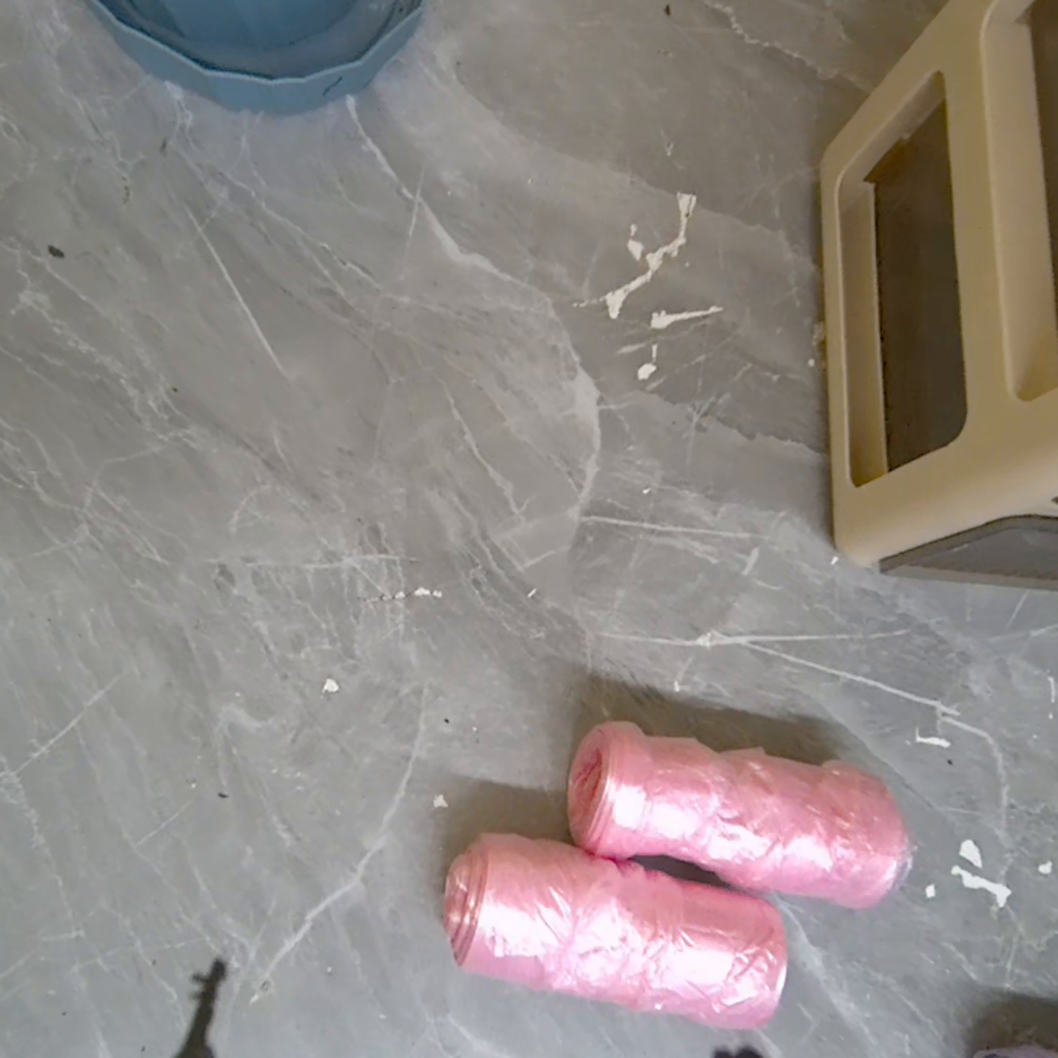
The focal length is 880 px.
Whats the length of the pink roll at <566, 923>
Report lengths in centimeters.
10.2 centimeters
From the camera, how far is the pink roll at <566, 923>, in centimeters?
25.3 centimeters
